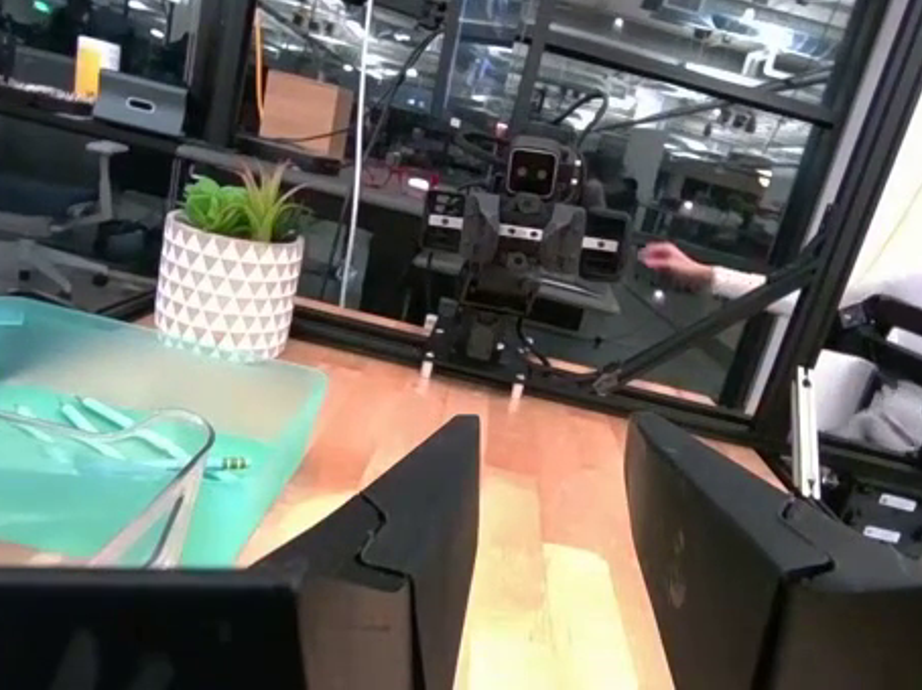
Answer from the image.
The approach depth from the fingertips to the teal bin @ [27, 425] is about 18.5 cm.
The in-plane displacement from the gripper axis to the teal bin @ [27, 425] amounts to 23.9 cm left and 9.5 cm down.
